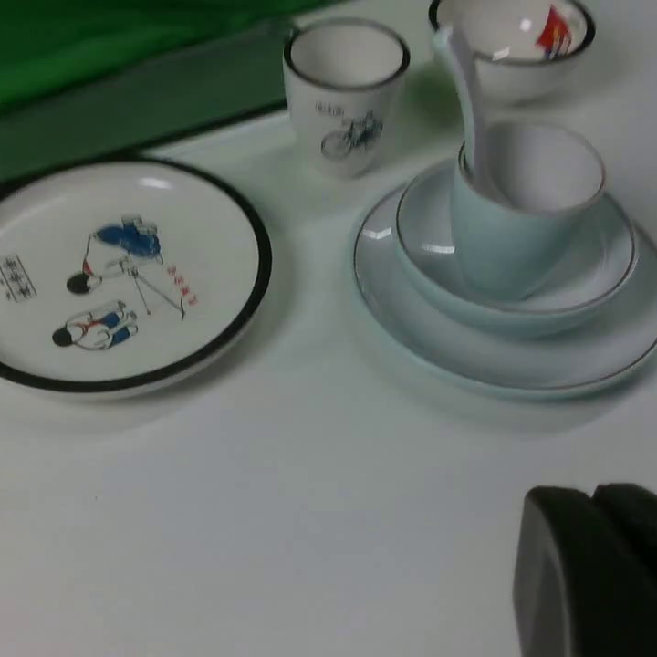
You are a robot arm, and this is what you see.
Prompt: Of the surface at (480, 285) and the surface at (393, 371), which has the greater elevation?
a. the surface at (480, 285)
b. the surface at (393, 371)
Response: a

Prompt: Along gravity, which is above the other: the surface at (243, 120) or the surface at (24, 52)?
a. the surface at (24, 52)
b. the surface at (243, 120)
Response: a

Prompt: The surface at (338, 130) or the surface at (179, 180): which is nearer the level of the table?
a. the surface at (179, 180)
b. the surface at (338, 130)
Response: a

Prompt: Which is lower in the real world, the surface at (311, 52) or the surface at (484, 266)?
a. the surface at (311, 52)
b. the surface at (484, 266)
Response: b

